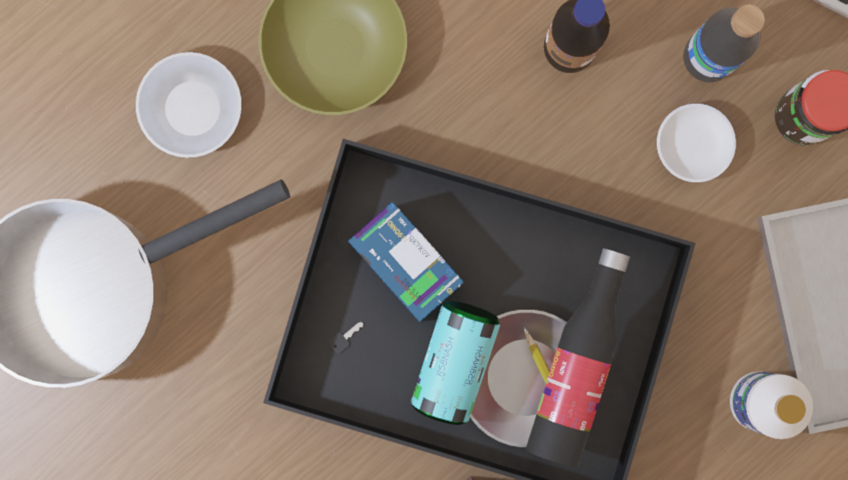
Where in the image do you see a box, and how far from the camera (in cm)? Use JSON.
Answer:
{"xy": [406, 261], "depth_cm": 177.9}

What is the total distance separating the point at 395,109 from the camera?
1864 millimetres

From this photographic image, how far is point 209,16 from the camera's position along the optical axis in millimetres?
1869

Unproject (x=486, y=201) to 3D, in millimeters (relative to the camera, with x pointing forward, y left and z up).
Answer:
(1856, -71, 44)

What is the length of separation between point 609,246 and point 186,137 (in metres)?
0.49

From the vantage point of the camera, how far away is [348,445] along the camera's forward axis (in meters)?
1.85

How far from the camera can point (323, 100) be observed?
1847 millimetres

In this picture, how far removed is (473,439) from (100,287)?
1.489 feet

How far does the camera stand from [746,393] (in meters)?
1.76

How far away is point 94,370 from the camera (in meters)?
1.85

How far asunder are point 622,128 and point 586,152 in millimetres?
49

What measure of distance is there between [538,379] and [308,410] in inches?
10.25

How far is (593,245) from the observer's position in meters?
1.85

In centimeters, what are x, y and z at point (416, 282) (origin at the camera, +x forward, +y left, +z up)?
(177.8, 0.8, -4.6)

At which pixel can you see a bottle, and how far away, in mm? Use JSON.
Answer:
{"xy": [723, 43], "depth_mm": 1699}

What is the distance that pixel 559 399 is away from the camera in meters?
1.74
